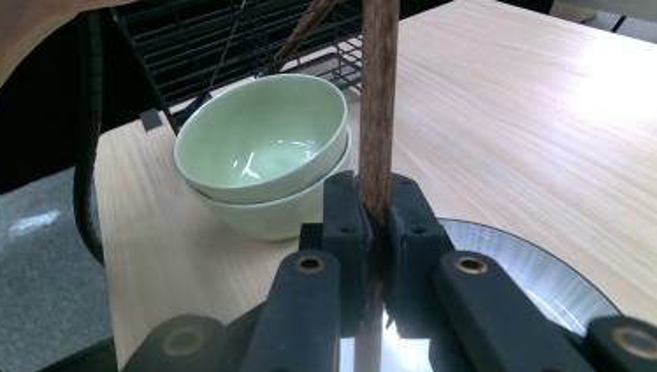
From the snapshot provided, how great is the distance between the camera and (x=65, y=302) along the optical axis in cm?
109.0

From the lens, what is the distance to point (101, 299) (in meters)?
1.08

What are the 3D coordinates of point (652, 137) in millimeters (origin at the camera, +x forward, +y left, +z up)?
(316, -274, 41)

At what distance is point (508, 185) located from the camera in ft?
0.98

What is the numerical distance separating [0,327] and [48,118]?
610mm

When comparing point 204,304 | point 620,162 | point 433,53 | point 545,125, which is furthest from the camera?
point 433,53

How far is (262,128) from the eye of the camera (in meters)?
0.32

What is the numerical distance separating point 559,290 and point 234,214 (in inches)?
7.44

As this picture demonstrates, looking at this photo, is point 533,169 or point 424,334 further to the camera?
point 533,169

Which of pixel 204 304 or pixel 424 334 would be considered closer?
pixel 424 334

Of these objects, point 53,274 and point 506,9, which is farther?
point 53,274

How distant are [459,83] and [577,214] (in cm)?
20.3

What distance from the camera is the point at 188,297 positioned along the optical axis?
0.27 metres

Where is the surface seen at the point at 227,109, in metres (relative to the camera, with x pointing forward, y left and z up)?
(0.303, 0.080, 0.061)

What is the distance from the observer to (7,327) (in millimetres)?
1056

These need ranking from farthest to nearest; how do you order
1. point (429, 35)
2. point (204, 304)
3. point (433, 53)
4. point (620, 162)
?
point (429, 35) > point (433, 53) > point (620, 162) > point (204, 304)

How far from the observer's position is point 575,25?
48.1cm

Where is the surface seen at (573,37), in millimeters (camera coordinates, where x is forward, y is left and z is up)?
(457, -301, 182)

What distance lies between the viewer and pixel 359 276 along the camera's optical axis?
0.08 m

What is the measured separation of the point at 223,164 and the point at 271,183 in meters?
0.10

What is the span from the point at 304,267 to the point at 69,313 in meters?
1.27

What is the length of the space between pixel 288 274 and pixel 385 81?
47mm

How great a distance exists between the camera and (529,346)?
0.166 feet
